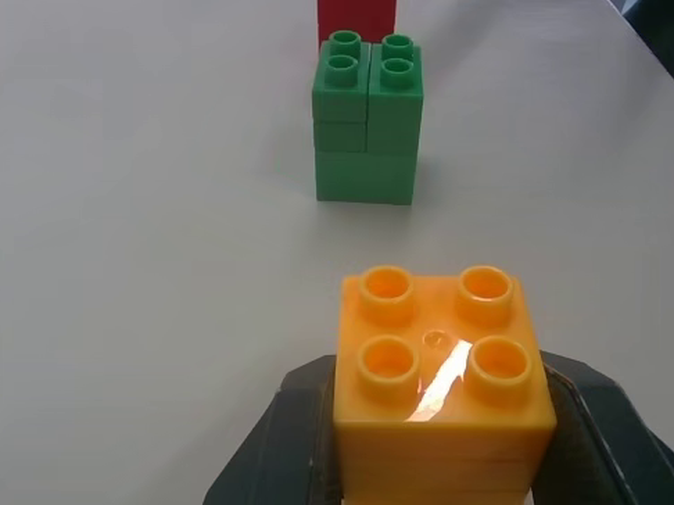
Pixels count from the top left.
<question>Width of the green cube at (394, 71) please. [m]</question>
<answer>0.015 m</answer>
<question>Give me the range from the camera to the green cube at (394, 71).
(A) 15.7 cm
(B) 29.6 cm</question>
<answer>A</answer>
